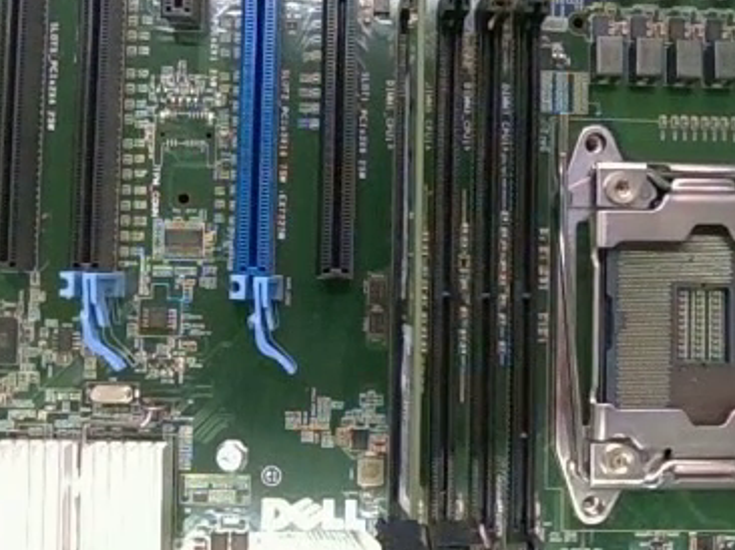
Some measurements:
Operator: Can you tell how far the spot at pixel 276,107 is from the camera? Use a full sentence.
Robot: From the lens, the spot at pixel 276,107 is about 8.0 in away.
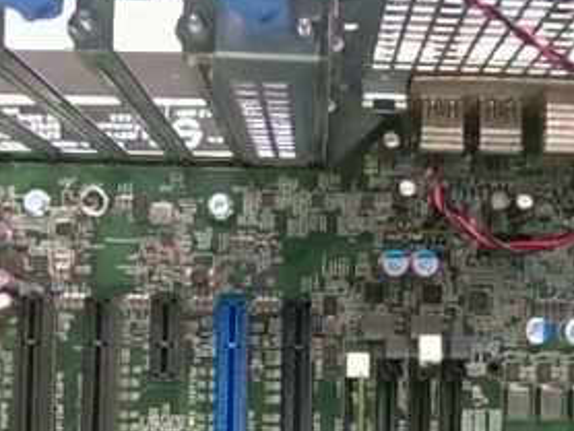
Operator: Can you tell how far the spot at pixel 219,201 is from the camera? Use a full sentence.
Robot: From the lens, the spot at pixel 219,201 is about 10.4 in away.
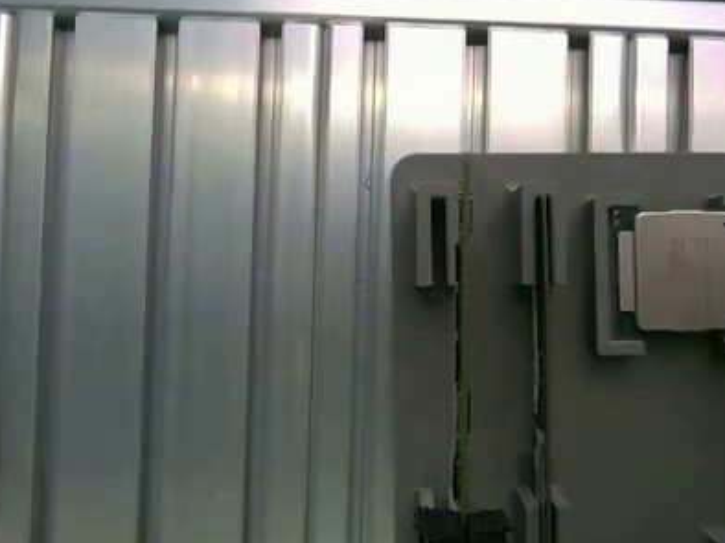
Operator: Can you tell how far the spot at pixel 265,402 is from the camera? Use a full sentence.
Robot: From the lens, the spot at pixel 265,402 is about 11.0 in away.
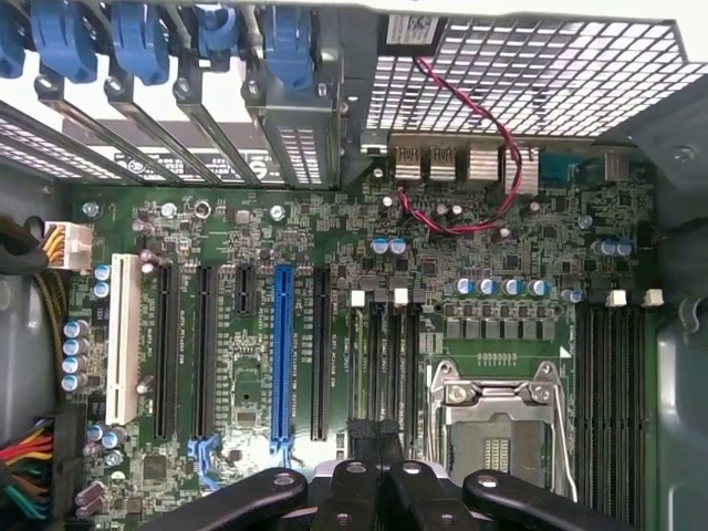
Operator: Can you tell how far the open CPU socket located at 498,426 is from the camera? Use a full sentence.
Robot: From the lens, the open CPU socket located at 498,426 is about 9.2 in away.
